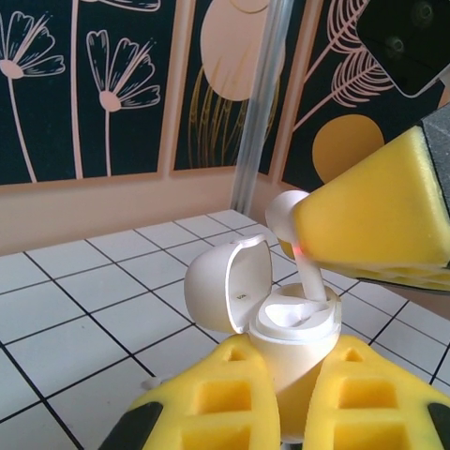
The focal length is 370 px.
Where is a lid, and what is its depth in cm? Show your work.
Location: (219, 304)
Opposite edges: (228, 244), (228, 332)
Apparent span = 332 − 244 = 88 px
True span ≈ 2.0 cm
Depth = focal length × true span ÷ apparent span = 370 × 2.0 ÷ 88 = 8.4 cm
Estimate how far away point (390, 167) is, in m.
0.09
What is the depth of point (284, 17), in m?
0.85
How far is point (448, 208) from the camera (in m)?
0.09
